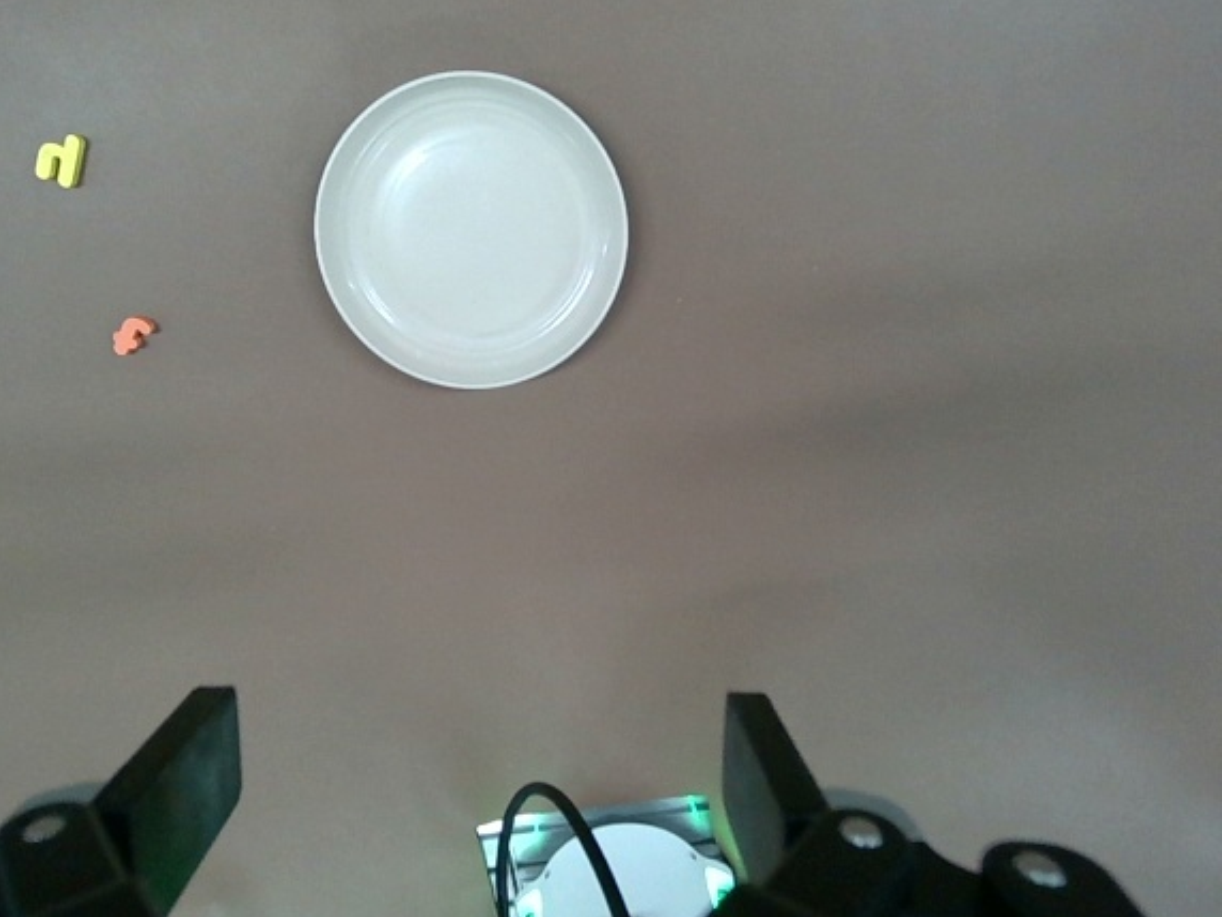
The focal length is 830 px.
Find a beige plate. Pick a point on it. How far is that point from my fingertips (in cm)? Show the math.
Where the fingertips would meet: at (489, 710), depth ≈ 16.4 cm
Beige plate: at (471, 227), depth ≈ 54.2 cm
Forward = object depth - fingertip depth = 54.2 - 16.4 = 37.8 cm
Right of the fingertips ≈ -3.7 cm
Down from the fingertips ≈ -17.9 cm
Distance = √(forward² + right² + down²) = √(37.8² + (-3.7)² + (-17.9)²) = 42.0 cm
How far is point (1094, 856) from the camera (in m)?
0.714
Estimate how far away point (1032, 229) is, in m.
0.550
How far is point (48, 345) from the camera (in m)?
0.567
